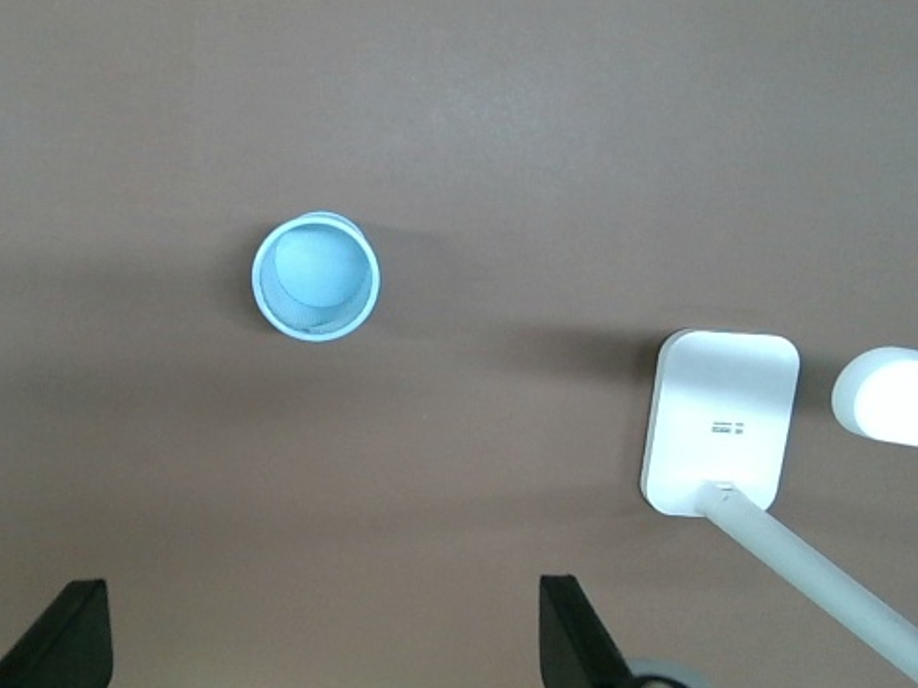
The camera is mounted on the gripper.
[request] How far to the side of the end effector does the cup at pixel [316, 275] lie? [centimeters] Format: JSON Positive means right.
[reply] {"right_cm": -3.1}
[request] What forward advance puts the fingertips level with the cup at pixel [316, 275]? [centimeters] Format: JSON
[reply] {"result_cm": 44.3}
